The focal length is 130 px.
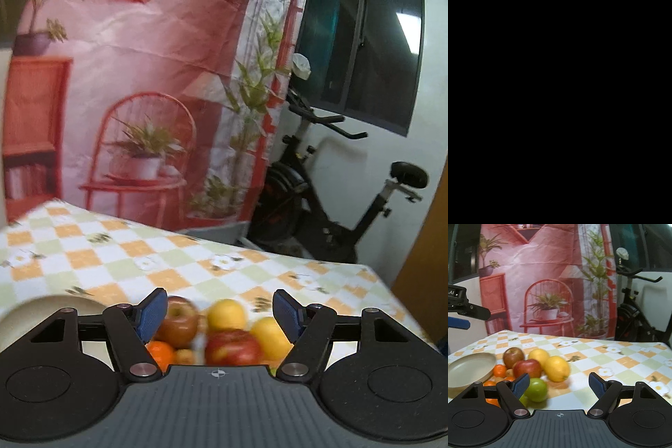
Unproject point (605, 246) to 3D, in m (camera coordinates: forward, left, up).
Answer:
(1.005, -0.458, 0.911)

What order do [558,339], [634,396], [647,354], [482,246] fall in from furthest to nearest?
[482,246] → [558,339] → [647,354] → [634,396]

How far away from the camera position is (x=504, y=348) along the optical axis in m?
0.480

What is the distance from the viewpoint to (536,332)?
1047mm

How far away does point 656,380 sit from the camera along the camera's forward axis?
227 millimetres

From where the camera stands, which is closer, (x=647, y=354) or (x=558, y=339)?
(x=647, y=354)

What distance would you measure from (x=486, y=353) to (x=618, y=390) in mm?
409

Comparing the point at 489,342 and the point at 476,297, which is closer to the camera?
the point at 489,342

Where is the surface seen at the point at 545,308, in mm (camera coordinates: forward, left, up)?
(1016, 118, 219)

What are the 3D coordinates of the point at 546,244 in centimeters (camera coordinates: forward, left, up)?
(84.9, 11.0, 75.1)

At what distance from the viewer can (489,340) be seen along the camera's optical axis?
58.3 cm

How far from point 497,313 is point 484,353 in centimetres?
60.4

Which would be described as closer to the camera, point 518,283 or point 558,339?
point 558,339

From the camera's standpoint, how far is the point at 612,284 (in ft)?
3.778

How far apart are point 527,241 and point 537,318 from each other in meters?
0.655

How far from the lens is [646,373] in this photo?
25.9cm

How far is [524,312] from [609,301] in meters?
0.810

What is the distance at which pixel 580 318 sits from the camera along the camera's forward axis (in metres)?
1.145

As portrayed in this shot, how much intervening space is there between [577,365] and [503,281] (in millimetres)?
843

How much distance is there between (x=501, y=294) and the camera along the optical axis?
0.862 m

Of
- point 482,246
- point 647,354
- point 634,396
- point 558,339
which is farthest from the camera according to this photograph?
point 482,246

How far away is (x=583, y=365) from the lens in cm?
33.2

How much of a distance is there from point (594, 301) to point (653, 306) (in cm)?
70.2
